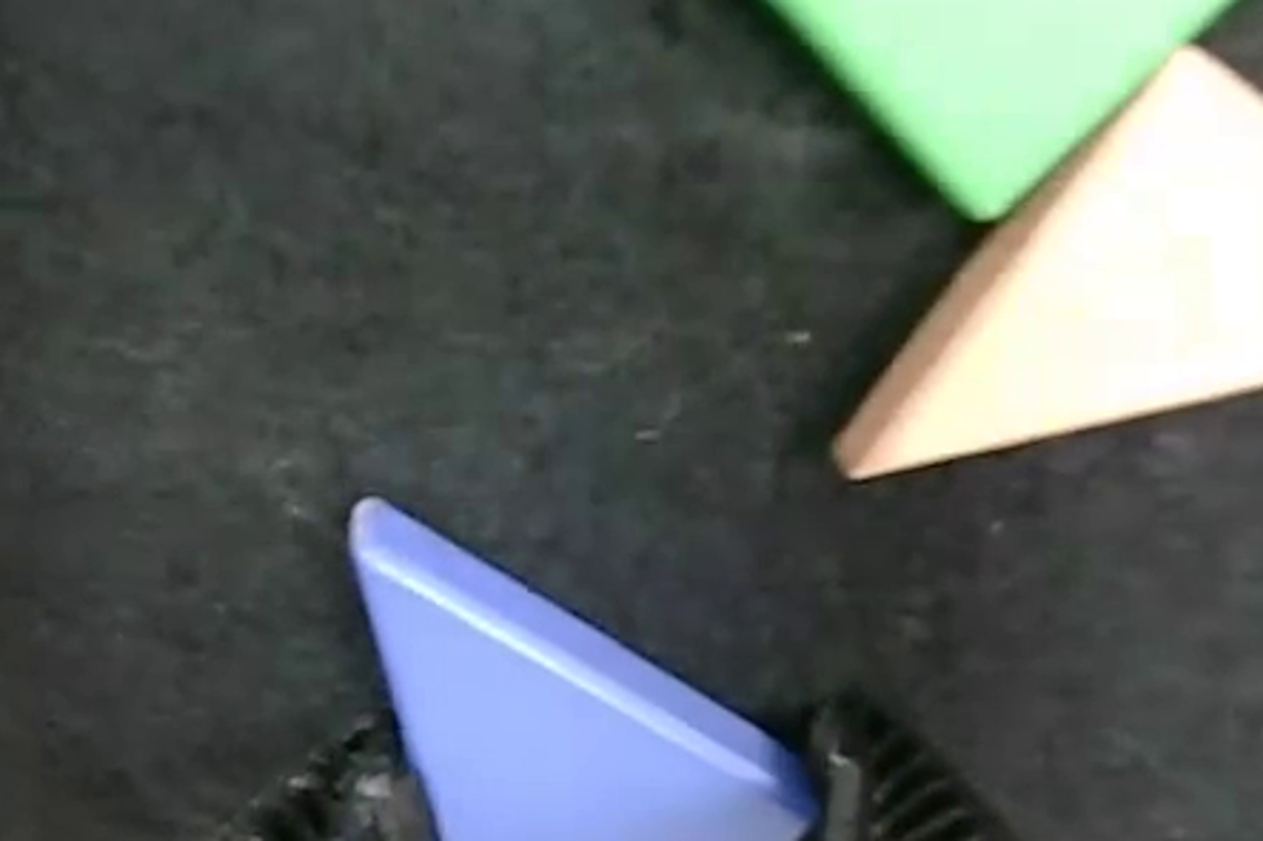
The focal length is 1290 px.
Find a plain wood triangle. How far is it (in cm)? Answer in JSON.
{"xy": [1187, 263], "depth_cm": 9.8}
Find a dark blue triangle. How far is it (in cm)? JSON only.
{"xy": [557, 765], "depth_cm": 12.4}
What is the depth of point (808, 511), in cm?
11.6
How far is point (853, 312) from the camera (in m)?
0.109
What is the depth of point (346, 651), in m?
0.125
